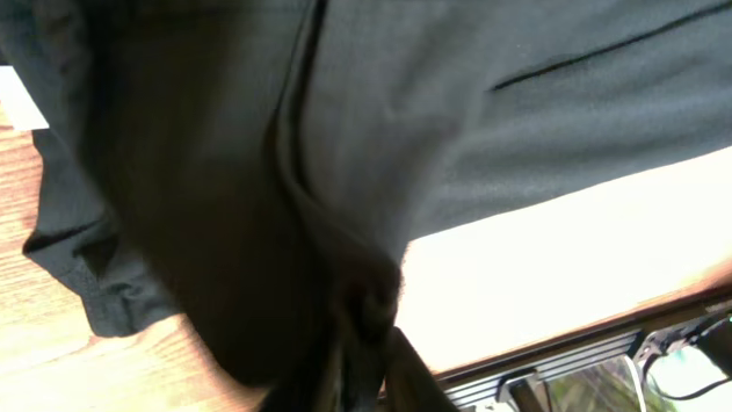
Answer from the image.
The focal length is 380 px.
> From the camera's point of view, is the spot at [587, 221] or the spot at [35, 186] farther away?
spot at [587, 221]
> What's the distance from my viewpoint to the spot at [493, 82] in centimeters? Digits only.
20.8
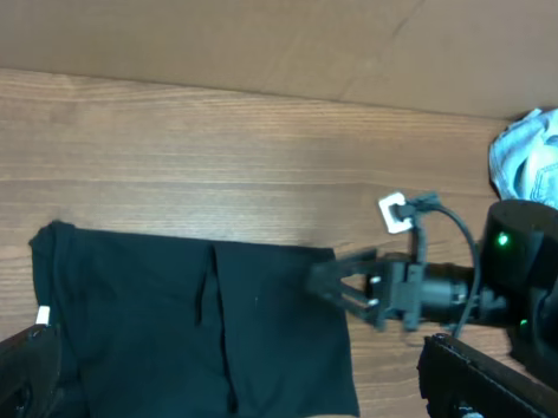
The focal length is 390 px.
> From the camera's point of view, is the spot at [452, 343] or the spot at [526, 189] farther away?
spot at [526, 189]
> What's the distance from my viewpoint to the spot at [419, 47] in centimeters? Digits only.
60.0
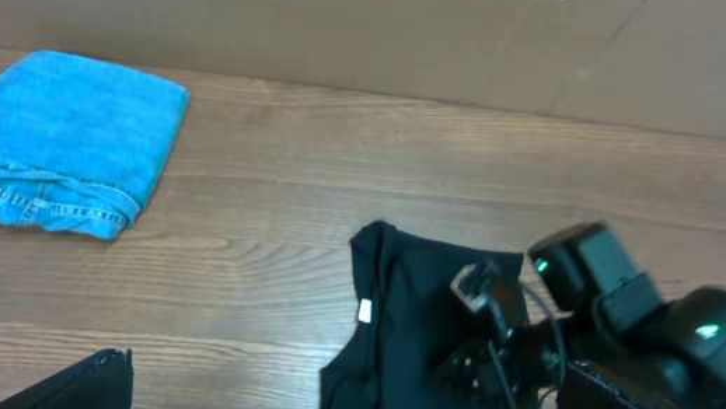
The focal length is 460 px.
> From the camera's point of view, is the spot at [387, 327] or the spot at [485, 264] farther away?
spot at [387, 327]
> What's the distance from my viewpoint to the spot at [471, 49] in centimeters? Digits only.
62.0
